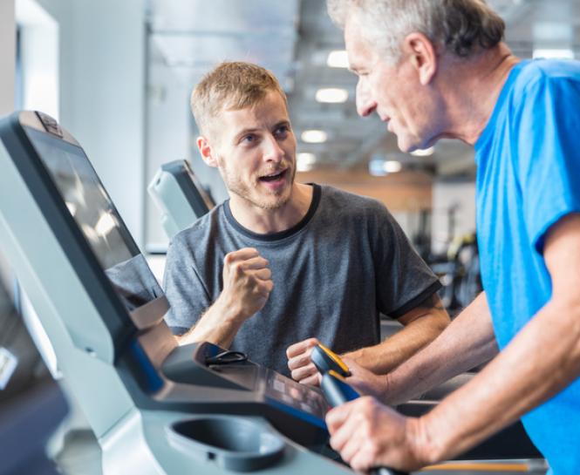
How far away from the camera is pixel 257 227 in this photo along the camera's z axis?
65.8 inches

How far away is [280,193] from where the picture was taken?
1.60 metres

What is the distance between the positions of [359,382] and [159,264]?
133 inches

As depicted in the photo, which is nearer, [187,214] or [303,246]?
[303,246]

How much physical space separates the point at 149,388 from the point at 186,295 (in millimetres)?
779

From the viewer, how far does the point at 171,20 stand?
4.94 m

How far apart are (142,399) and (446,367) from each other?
2.26ft

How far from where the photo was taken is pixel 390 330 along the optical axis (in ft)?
8.30

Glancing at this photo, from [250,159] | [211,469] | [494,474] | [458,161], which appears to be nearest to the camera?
[211,469]

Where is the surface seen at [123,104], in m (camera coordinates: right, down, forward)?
(-1.06, -0.85, 4.52)

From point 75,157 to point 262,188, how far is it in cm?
61

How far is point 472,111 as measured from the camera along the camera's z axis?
1.05 meters

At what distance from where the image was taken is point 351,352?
1490mm

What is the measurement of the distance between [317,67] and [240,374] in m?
6.96

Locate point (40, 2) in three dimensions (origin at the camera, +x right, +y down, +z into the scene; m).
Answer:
(-1.27, -1.20, 3.59)

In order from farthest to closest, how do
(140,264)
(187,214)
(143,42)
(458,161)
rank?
(458,161) → (143,42) → (187,214) → (140,264)

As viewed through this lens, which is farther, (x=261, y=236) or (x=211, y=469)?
(x=261, y=236)

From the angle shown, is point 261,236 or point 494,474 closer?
point 261,236

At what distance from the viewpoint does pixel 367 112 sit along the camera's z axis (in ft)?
3.65

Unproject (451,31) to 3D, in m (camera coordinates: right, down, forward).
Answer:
(0.23, -0.29, 1.00)

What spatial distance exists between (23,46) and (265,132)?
2.79 m

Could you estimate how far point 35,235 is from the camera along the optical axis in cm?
84

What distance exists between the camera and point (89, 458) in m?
3.64
